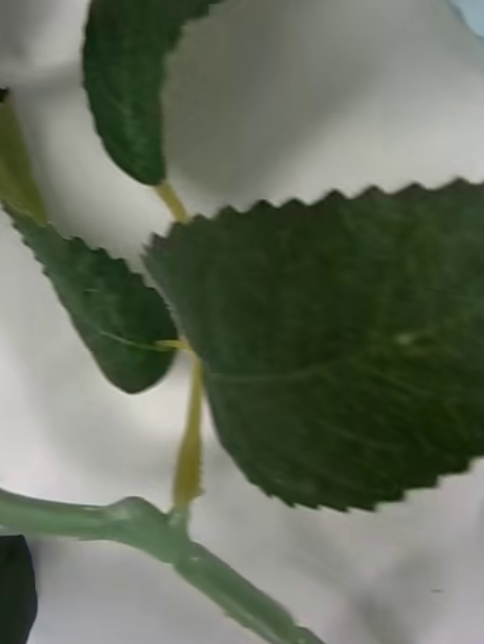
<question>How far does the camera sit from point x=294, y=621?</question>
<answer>Estimated at 122 mm.</answer>
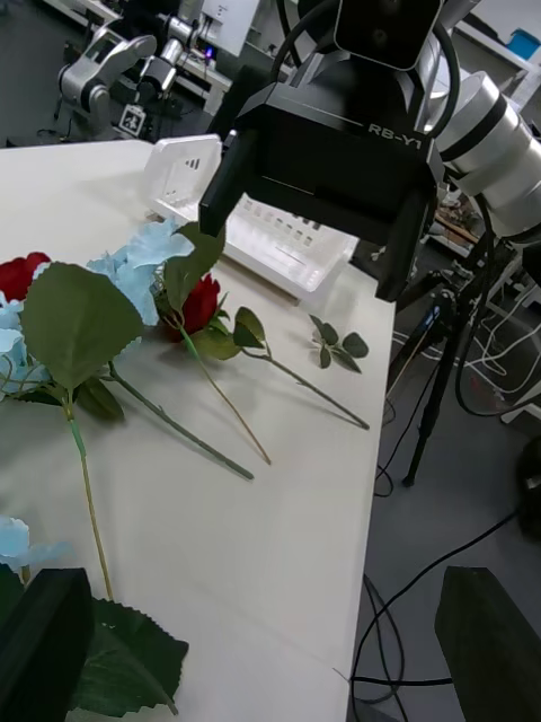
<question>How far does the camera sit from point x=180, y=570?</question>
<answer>Estimated at 335 mm.</answer>
